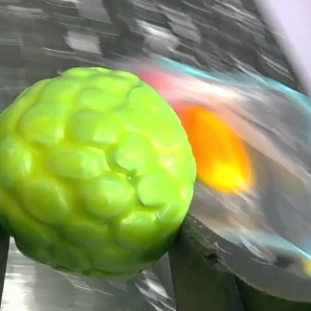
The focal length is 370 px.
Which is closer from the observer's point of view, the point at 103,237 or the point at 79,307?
the point at 103,237

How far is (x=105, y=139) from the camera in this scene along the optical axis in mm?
111

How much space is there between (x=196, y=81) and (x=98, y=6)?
0.555 ft

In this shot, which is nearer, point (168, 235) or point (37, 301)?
point (168, 235)

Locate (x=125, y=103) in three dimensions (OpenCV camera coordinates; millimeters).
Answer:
(-10, -17, 123)

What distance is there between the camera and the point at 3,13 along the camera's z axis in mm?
432

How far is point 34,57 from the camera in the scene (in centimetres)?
43.5

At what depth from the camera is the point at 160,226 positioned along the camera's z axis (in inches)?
4.71

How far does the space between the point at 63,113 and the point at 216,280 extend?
64 mm

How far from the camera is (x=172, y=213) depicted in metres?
0.12

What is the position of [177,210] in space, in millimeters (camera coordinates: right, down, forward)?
(7, 18, 125)

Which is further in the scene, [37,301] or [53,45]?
[53,45]

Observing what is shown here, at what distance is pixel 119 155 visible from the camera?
0.11 meters

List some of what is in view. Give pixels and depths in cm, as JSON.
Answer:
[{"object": "bumpy green fruit", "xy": [88, 183], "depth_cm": 10.7}]

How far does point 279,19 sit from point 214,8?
0.473 feet

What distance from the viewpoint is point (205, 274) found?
0.10 meters

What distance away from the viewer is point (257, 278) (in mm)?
79
